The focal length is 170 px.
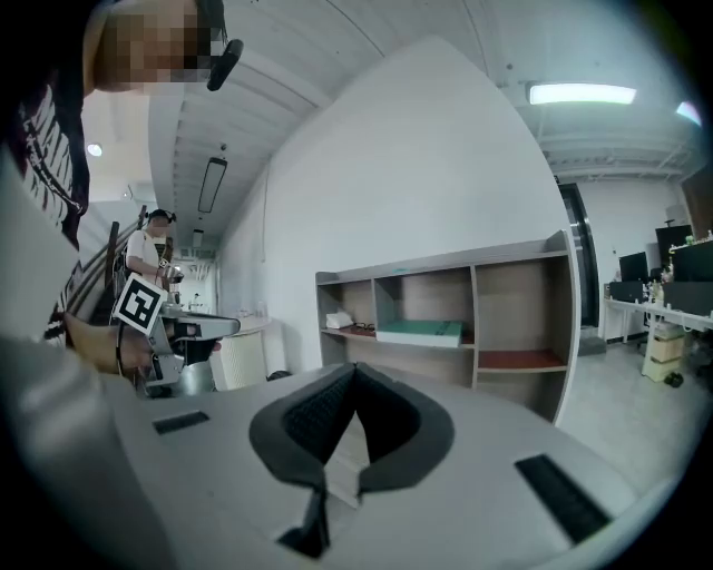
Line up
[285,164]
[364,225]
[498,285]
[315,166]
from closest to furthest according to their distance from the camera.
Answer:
[498,285] → [364,225] → [315,166] → [285,164]

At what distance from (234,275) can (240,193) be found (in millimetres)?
1263

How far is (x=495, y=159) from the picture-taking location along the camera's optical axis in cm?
39.6

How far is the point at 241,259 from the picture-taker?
1.984 metres

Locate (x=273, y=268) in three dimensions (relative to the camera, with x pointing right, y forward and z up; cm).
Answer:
(-69.7, 131.9, 12.0)

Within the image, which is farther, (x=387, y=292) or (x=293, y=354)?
(x=293, y=354)

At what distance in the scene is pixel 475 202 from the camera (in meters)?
0.459

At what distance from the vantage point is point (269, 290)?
137.7cm

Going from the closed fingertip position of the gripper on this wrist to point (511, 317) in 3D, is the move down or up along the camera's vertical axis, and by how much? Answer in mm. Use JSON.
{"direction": "down", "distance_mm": 52}

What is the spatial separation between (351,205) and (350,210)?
29mm

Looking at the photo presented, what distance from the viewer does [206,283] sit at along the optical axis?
161.49 inches

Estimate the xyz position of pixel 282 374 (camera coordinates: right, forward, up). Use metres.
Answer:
(-0.572, 1.138, -0.705)

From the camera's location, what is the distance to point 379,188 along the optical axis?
0.688 meters

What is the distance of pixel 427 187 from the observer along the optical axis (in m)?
0.558

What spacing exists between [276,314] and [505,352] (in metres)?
1.424

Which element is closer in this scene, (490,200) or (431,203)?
(490,200)

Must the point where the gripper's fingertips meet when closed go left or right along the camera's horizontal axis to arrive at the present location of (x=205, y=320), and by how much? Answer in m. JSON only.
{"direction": "left", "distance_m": 0.226}

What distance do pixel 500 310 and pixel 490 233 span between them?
24.2 cm

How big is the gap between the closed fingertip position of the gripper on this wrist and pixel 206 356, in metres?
0.300

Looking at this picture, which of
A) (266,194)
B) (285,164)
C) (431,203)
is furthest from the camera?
(266,194)

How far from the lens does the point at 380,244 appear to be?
0.693 m

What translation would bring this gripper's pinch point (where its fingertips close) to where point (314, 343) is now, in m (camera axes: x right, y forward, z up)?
(-0.249, 0.868, -0.315)

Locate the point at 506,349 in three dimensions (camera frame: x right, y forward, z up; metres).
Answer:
(0.466, 0.401, -0.206)

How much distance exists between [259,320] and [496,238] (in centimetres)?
153.9

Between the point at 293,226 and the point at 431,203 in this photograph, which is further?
the point at 293,226

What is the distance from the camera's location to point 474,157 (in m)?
0.439

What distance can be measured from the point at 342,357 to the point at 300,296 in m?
0.485
